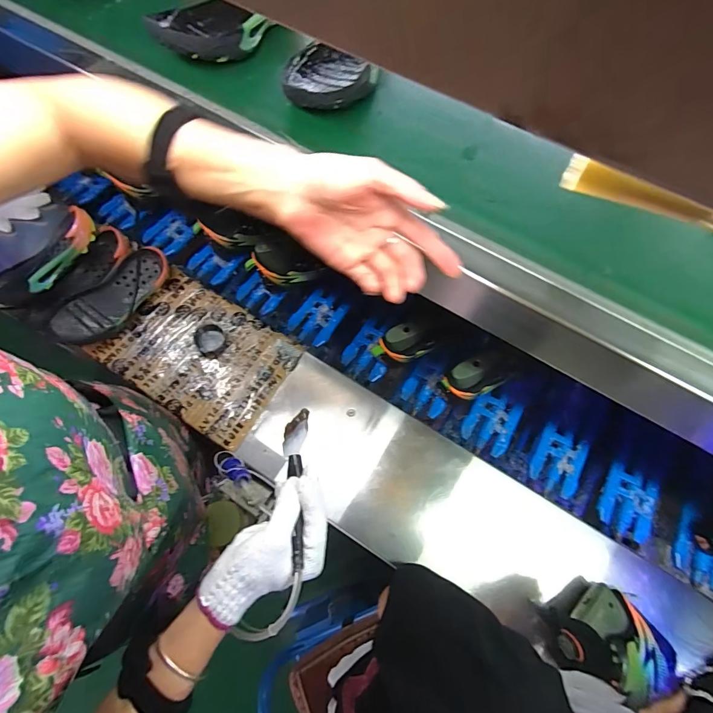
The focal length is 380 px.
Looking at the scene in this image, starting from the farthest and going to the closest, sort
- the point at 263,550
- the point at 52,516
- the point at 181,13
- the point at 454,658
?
the point at 181,13 → the point at 454,658 → the point at 263,550 → the point at 52,516

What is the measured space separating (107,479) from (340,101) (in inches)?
18.45

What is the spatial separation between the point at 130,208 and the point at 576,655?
121.3 cm

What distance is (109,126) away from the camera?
1.040 feet

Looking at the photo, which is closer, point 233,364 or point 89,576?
point 89,576

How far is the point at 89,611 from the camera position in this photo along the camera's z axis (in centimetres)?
22.8

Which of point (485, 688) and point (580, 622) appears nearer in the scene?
point (485, 688)

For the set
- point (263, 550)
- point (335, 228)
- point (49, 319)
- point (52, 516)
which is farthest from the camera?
point (49, 319)

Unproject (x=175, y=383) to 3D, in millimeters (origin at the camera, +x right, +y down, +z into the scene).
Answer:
(-344, 52, 719)

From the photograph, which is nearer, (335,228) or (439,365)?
(335,228)

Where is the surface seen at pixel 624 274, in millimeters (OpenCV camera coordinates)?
(276, -85, 389)

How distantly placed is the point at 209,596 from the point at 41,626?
0.185 meters

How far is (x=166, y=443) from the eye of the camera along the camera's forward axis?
0.470m

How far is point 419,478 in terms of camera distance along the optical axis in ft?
2.196

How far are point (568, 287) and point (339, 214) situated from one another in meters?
0.248

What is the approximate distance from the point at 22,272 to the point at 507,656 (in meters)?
1.024

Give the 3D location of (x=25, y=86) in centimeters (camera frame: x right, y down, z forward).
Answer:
(-26.9, -21.9, 30.6)

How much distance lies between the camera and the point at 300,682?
74.0 centimetres

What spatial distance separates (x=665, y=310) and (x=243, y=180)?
1.380 ft

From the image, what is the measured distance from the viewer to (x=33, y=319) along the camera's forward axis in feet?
2.333

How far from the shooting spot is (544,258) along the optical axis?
1.344ft

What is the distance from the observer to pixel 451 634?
0.439 m

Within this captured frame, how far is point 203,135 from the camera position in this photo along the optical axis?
30.9cm
